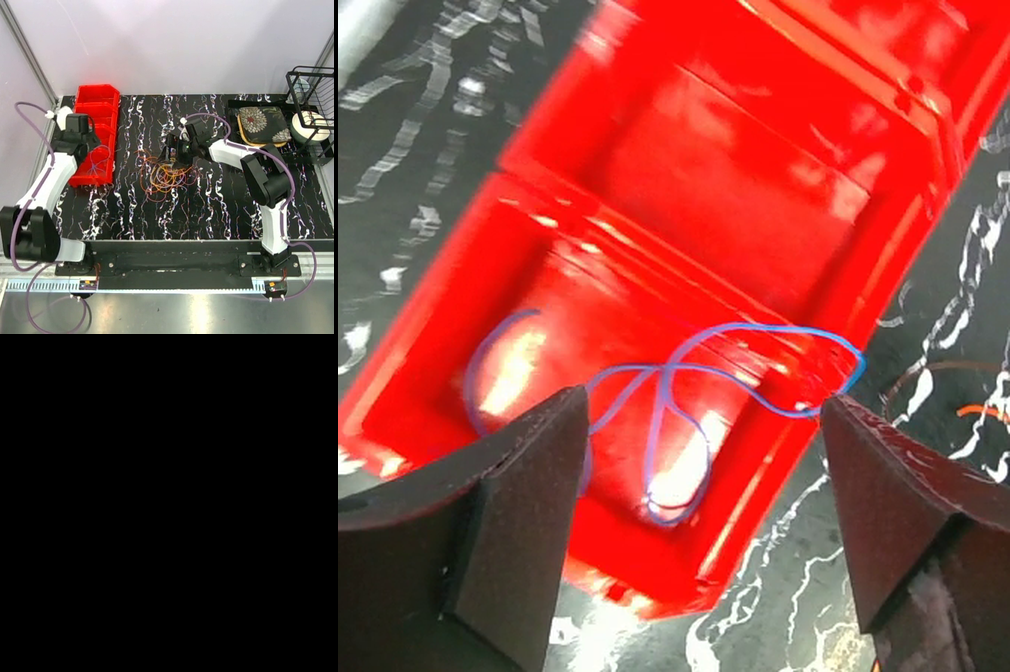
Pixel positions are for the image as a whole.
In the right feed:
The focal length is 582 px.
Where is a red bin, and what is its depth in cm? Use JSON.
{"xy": [728, 179], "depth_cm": 31.2}
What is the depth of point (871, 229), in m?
0.305
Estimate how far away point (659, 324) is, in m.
0.302
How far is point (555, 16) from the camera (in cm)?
30.1
